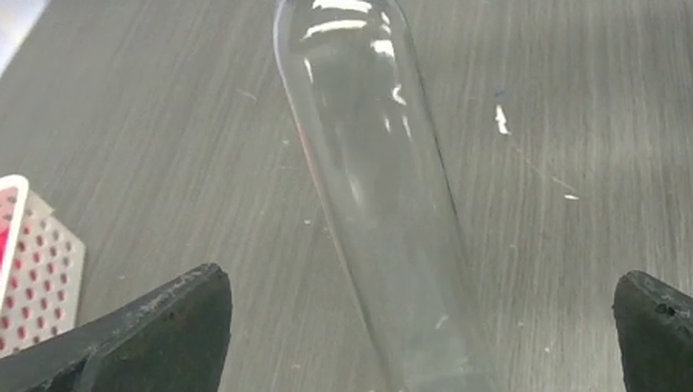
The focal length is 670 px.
Find the depth of the spot at pixel (x=114, y=14). Use meters. Just the number. 0.771
depth check: the spot at pixel (x=148, y=25) vs the spot at pixel (x=371, y=98), which is farther spot at pixel (x=148, y=25)
Tell me the distance from the camera to the spot at pixel (x=153, y=42). Use meters. Just the number. 0.716
I'd like the distance from the camera to the spot at pixel (x=43, y=283). Use meters. Just the number. 0.501
From the camera's point of view, is the spot at pixel (x=267, y=130) or the spot at pixel (x=508, y=216) farther away? spot at pixel (x=267, y=130)
Distance from the spot at pixel (x=371, y=98) to the spot at pixel (x=114, y=14) in meters? Just the number. 0.584
From the spot at pixel (x=43, y=283), how far is the spot at pixel (x=267, y=130) in meters? Just the number. 0.206
